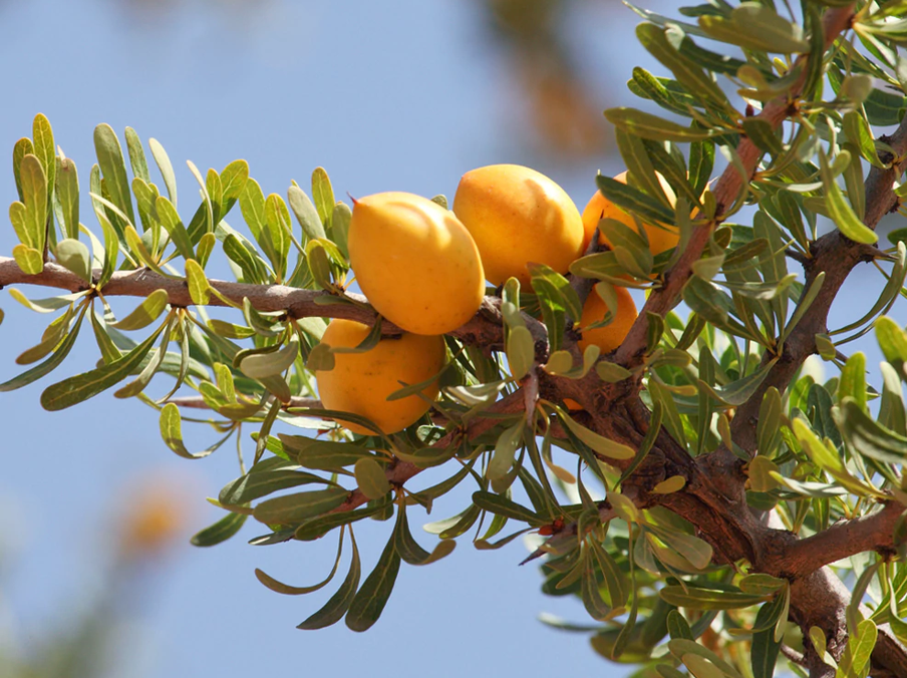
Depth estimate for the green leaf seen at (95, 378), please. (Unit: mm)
277mm
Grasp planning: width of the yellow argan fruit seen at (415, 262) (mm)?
29mm
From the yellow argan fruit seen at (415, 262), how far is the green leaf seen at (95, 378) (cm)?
6.7cm
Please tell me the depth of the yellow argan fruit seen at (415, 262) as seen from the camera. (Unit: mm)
260mm
